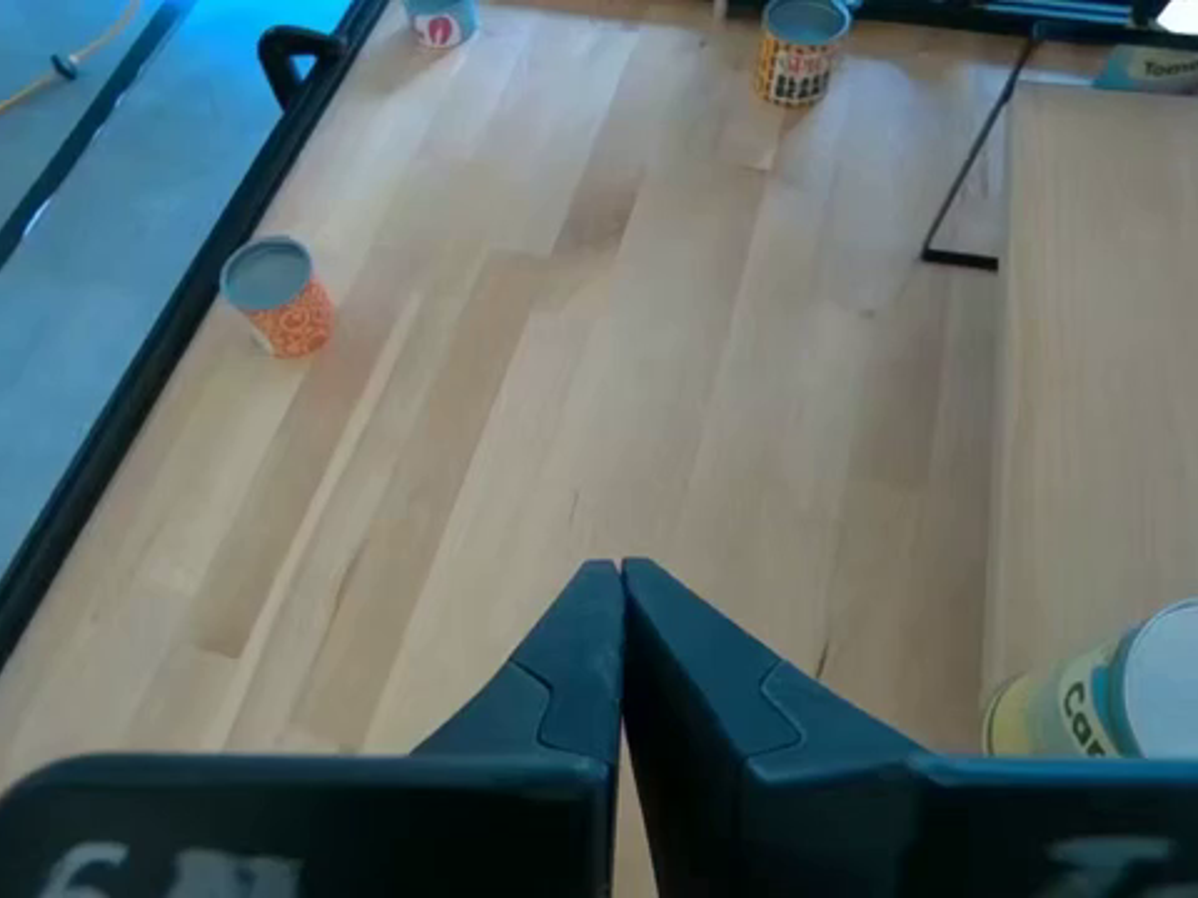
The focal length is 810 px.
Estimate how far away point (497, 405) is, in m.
0.56
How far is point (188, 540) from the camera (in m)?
0.53
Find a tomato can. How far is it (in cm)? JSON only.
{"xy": [804, 76], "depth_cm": 62.8}
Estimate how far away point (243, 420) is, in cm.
57.0
